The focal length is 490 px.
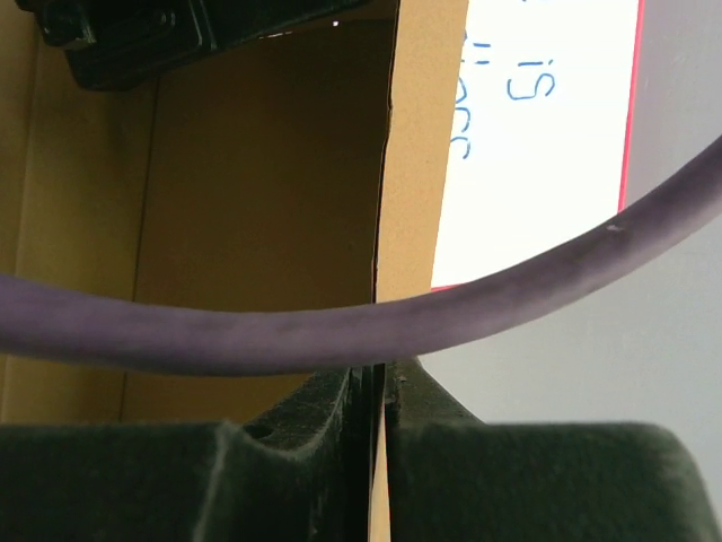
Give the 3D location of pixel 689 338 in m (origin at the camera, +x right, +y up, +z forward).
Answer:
(0.361, -0.074, 0.507)

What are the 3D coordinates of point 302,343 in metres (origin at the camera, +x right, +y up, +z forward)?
(-0.007, -0.009, 0.062)

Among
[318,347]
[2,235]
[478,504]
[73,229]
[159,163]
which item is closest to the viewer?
[478,504]

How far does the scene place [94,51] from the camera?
0.156 m

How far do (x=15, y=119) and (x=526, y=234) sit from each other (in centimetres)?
39.6

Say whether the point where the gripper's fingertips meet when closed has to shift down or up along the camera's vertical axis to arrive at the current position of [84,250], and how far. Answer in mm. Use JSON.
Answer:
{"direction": "up", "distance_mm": 30}

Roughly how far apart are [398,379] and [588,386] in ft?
1.867

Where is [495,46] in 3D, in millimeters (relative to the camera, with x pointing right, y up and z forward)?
(117, 194, 415)

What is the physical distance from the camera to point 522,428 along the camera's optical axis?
3.2 centimetres

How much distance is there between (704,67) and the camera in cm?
45.0

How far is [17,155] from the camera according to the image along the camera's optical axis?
226mm

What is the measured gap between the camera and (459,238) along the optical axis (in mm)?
452

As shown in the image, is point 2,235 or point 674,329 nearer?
point 2,235

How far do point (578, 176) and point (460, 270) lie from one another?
0.148 metres

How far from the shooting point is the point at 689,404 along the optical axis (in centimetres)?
52.1

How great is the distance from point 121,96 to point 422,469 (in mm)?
285

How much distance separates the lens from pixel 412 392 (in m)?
0.091

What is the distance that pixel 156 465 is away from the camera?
3.3cm

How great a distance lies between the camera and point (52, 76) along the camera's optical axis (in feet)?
0.770

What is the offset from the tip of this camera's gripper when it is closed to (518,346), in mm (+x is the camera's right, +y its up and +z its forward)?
(197, -77, 467)

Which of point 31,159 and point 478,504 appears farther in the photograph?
point 31,159

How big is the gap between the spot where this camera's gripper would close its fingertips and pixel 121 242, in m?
0.187

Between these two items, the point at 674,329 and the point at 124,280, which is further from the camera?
the point at 674,329

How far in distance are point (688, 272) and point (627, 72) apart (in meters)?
0.220

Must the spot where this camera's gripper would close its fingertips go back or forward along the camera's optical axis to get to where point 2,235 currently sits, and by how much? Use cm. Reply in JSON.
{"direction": "forward", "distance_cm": 7.5}

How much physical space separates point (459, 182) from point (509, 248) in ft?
0.277

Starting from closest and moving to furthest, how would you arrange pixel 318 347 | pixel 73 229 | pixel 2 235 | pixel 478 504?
pixel 478 504, pixel 318 347, pixel 2 235, pixel 73 229
